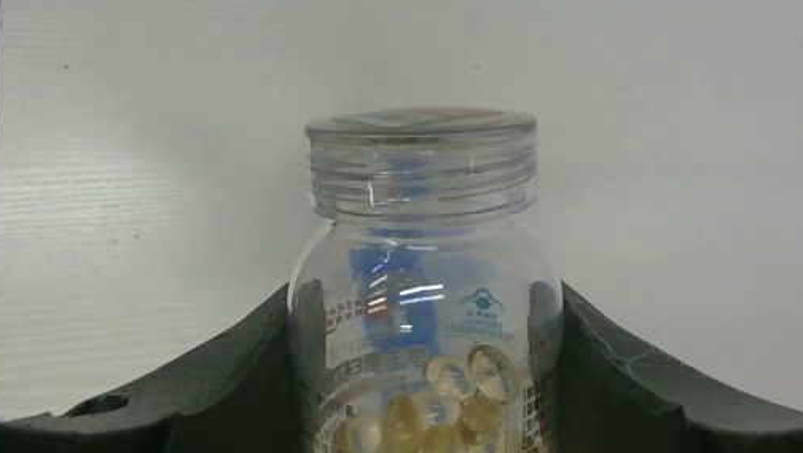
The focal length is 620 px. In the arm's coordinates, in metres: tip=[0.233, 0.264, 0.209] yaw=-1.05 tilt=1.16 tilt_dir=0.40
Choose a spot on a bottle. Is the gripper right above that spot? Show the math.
Bottle: pixel (426, 292)
Where the gripper would land: (430, 286)
Offset right in the image ≈ -0.016 m
Offset up in the image ≈ -0.009 m
Image right, in the arm's axes = (cos(yaw), sin(yaw)) = (cos(-1.05), sin(-1.05)) = (0.498, -0.867)
Image up, in the arm's axes = (-sin(yaw), cos(yaw)) = (0.867, 0.498)
Move = offset right · image right + offset up · image up = -0.016 · (0.498, -0.867) + (-0.009) · (0.867, 0.498) = (-0.016, 0.009) m
New position = tip + move = (0.233, 0.264) + (-0.016, 0.009) = (0.217, 0.273) m
Length of the move = √((-0.016)² + 0.009²) = 0.018 m
Lined up (within 0.02 m)? 0.018 < 0.02, so yes
